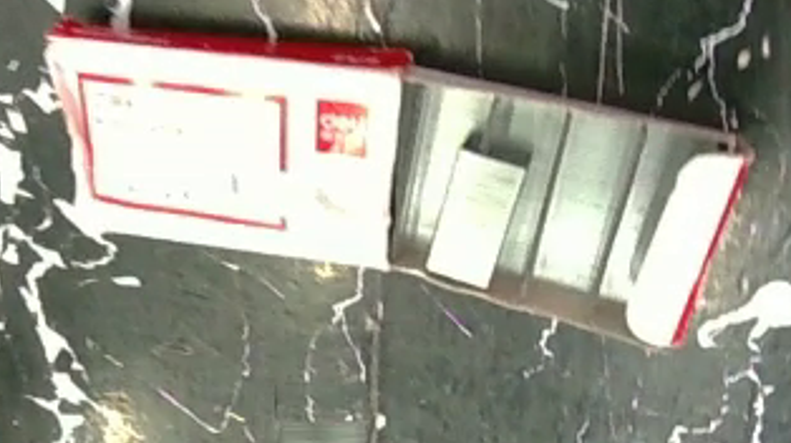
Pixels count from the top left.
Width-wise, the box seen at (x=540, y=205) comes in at 40 mm.
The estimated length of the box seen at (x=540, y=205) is 123 mm.
